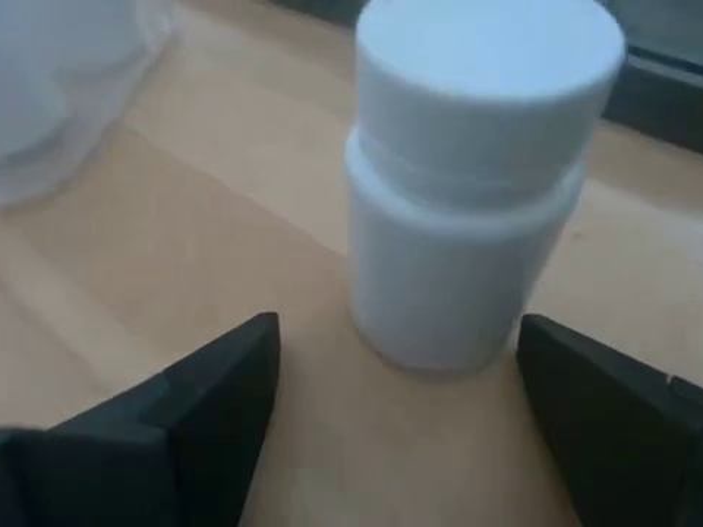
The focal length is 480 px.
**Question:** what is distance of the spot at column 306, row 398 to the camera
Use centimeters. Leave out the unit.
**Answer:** 10.7

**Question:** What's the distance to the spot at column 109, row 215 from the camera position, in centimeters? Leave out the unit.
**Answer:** 14.4

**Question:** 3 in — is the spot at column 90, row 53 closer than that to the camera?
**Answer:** No.

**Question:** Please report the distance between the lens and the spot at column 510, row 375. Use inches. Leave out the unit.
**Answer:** 4.3

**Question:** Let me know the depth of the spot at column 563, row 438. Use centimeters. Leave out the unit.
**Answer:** 9.0

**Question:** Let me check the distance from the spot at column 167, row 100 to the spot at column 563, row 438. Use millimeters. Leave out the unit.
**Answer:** 170

